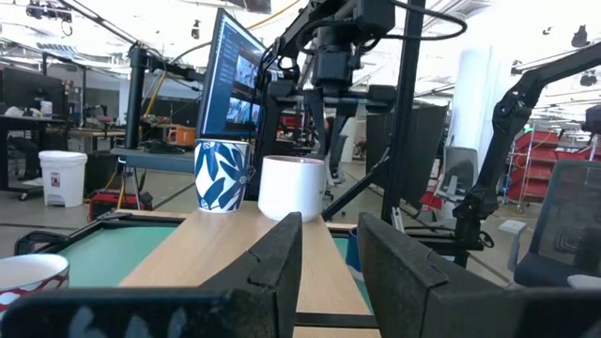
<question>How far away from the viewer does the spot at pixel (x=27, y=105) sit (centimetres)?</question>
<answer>349.7</answer>
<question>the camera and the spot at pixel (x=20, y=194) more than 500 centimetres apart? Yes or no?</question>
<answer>No.</answer>
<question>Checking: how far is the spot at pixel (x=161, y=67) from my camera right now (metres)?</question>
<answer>1.171</answer>
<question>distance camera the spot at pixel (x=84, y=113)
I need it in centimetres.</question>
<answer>423.1</answer>
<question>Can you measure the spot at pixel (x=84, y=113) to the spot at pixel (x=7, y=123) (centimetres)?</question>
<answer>121.2</answer>
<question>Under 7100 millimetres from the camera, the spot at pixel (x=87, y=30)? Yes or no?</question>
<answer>Yes.</answer>
